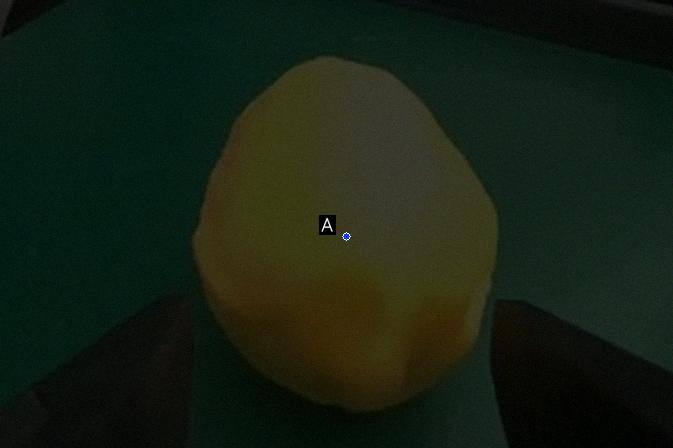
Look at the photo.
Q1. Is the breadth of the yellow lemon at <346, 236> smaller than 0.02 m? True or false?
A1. False.

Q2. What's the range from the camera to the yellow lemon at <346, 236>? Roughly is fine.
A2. 0.11 m.

